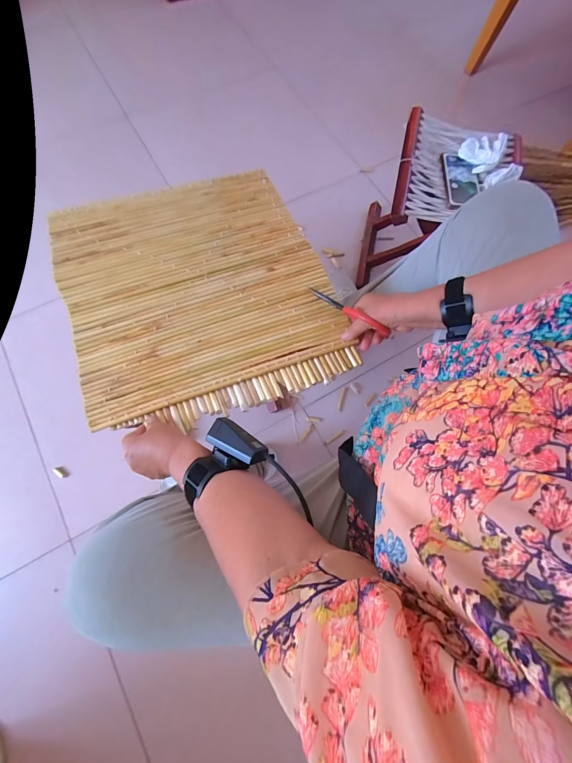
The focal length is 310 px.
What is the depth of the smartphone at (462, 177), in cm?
70.8
